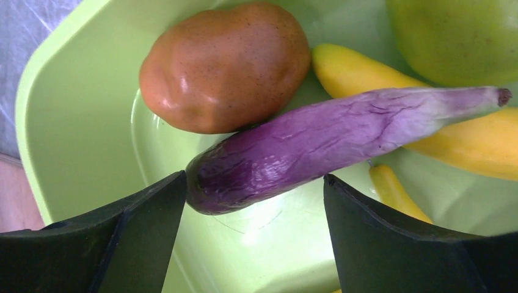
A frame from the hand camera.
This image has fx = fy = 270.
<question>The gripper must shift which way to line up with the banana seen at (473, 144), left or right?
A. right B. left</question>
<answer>A</answer>
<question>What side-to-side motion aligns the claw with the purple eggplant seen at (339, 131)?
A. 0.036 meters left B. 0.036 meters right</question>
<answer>B</answer>
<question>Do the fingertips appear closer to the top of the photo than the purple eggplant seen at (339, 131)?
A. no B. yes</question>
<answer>A</answer>
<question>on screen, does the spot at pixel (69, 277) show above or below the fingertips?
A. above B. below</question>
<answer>B</answer>
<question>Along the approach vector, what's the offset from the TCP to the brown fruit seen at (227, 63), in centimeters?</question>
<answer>2.4 centimeters.</answer>
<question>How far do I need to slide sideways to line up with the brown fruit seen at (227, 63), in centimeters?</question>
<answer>1.1 centimeters left.</answer>
